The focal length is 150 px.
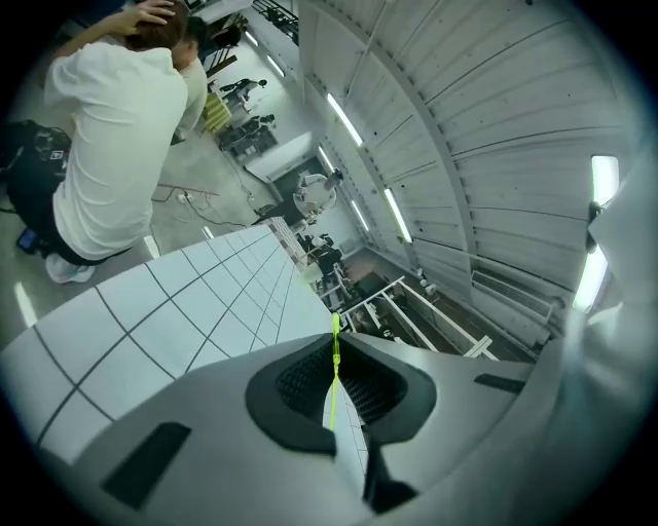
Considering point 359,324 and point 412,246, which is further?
point 412,246

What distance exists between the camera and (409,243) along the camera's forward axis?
12.822ft

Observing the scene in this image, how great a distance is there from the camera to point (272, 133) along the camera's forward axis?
355.8 centimetres

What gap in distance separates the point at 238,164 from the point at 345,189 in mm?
3392

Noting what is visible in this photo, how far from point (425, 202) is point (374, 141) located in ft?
5.431

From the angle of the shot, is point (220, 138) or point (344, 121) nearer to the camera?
point (344, 121)

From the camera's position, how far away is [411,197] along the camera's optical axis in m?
2.839

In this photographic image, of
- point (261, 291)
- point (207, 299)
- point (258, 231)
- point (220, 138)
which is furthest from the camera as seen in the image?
point (220, 138)

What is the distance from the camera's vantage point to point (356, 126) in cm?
287.9

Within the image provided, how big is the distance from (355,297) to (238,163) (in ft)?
16.654

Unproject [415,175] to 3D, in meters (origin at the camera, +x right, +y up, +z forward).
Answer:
(1.520, 1.512, 2.342)

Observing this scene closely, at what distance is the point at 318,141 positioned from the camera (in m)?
4.298

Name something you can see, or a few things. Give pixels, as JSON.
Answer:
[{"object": "stick", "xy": [334, 361]}]

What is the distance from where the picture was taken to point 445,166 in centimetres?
150.2

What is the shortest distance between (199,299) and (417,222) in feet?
12.282

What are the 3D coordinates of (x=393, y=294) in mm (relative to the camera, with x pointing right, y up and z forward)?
(1323, -701, 3069)

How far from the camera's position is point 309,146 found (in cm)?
437.1

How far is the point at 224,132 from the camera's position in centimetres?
270.8
